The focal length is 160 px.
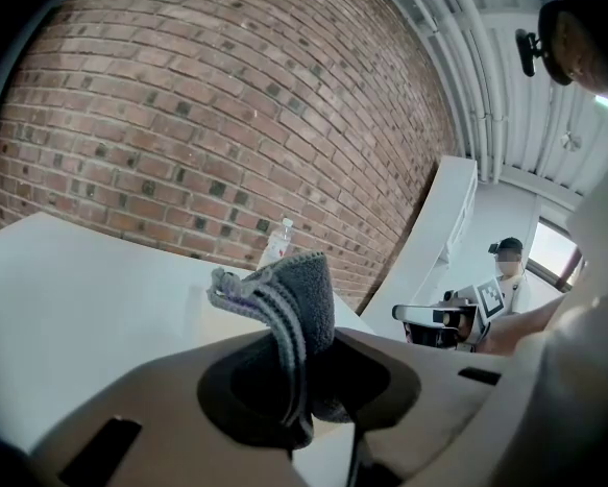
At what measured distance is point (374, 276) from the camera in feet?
3.621

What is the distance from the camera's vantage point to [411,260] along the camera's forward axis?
944 millimetres

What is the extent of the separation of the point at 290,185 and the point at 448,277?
1.950 meters

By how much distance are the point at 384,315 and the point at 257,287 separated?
1.175 metres

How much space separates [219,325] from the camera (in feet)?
0.920

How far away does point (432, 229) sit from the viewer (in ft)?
2.876

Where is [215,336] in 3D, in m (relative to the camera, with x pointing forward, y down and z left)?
(0.252, 0.177, 0.171)

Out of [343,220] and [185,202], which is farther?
[343,220]

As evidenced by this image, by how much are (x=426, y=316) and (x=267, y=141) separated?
580mm

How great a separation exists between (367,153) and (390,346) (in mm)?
783

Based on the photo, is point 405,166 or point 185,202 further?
point 405,166

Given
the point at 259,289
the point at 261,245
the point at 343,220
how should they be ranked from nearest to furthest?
the point at 259,289 < the point at 261,245 < the point at 343,220

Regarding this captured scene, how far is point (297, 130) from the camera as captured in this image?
18.48 inches

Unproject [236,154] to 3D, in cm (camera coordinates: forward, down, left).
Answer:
(41.6, -26.4, 20.0)

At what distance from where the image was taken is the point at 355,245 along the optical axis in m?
0.839

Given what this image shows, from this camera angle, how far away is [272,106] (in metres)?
0.402

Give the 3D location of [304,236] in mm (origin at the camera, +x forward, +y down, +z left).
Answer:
(650, -30, 0)

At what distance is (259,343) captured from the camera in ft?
0.230

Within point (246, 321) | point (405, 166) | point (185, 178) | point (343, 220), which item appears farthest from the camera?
point (405, 166)

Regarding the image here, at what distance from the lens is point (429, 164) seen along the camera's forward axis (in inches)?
36.80

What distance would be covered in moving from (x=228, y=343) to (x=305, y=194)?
564 millimetres

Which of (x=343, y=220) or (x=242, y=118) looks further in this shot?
(x=343, y=220)

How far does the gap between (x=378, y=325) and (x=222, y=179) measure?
1.225m
